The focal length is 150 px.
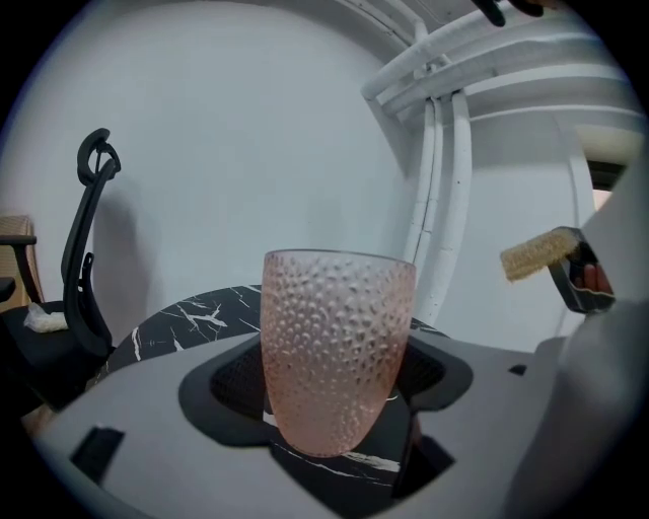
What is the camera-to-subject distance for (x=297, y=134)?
2.099 ft

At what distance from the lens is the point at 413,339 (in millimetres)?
64

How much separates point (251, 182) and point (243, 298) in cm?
51.5

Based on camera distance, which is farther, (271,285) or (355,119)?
(355,119)

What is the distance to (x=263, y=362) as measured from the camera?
0.213ft

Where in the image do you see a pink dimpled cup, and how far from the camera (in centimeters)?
[338, 345], 5.0 centimeters

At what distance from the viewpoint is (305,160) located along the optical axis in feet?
2.264

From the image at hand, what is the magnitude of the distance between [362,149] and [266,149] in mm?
567

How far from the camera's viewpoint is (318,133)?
2.238 feet

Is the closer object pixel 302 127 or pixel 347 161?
pixel 302 127

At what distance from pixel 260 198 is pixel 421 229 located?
2.517 ft

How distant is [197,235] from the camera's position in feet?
1.815

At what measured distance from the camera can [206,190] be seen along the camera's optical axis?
53.2 cm

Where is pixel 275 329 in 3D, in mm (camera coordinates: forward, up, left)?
(58, -30, 21)

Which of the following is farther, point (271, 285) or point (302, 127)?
point (302, 127)

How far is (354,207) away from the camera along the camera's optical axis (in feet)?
2.822

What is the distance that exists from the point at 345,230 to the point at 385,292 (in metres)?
0.831

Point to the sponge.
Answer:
(537, 253)

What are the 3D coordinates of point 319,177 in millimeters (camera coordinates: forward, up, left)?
(741, 415, 34)
